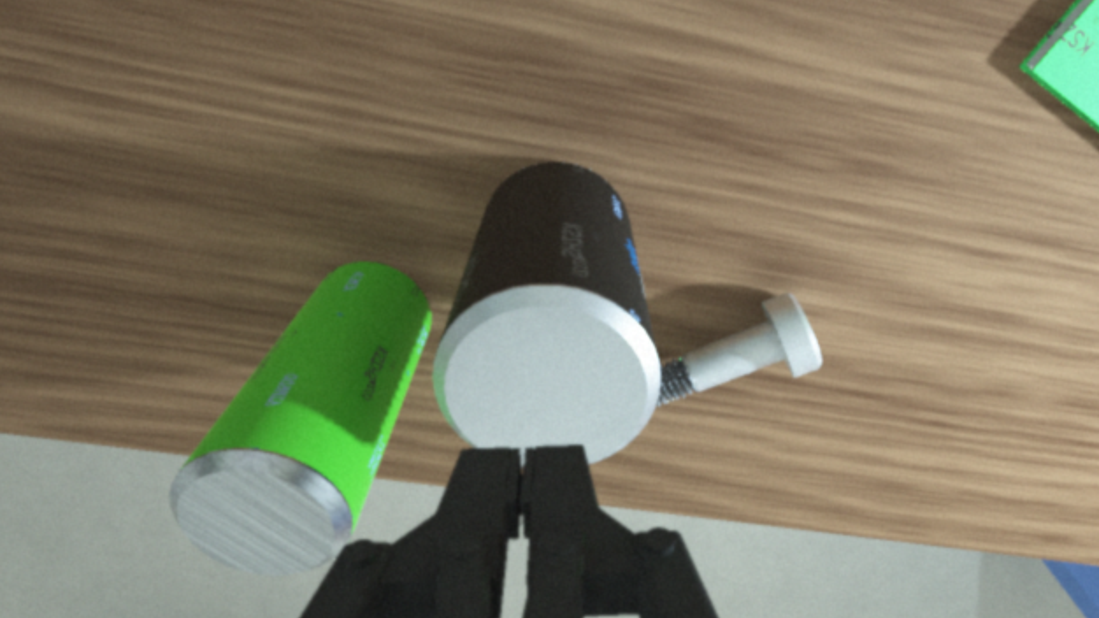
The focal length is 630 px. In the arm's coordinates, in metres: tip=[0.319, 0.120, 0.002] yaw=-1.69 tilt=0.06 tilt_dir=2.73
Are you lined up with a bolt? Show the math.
Bolt: at (745, 352)
Spot straight below the gripper: (538, 322)
Gap right in the image ~ 0.086 m
Gap up in the image ~ -0.073 m
Image right, in the arm's axes = (cos(yaw), sin(yaw)) = (cos(-1.69), sin(-1.69)) = (-0.119, -0.993)
Image up, in the arm's axes = (-sin(yaw), cos(yaw)) = (0.993, -0.119)
Move = gap right * image right + gap up * image up = 0.086 * (-0.119, -0.993) + (-0.073) * (0.993, -0.119) = (-0.083, -0.077) m
New position = tip + move = (0.319, 0.120) + (-0.083, -0.077) = (0.236, 0.043) m
Length of the move = sqrt((-0.083)**2 + (-0.077)**2) = 0.113 m
Lined up (within 0.02 m)? 0.113 >= 0.02, so no
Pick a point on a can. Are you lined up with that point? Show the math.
Can: at (550, 320)
Spot straight below the gripper: (538, 322)
Gap right in the image ~ 0.003 m
Gap up in the image ~ 0.001 m
Image right, in the arm's axes = (cos(yaw), sin(yaw)) = (cos(-1.69), sin(-1.69)) = (-0.119, -0.993)
Image up, in the arm's axes = (-sin(yaw), cos(yaw)) = (0.993, -0.119)
Move = gap right * image right + gap up * image up = 0.003 * (-0.119, -0.993) + 0.001 * (0.993, -0.119) = (0.001, -0.003) m
New position = tip + move = (0.319, 0.120) + (0.001, -0.003) = (0.320, 0.117) m
Length of the move = sqrt(0.001**2 + (-0.003)**2) = 0.003 m
Lined up (within 0.02 m)? 0.003 < 0.02, so yes
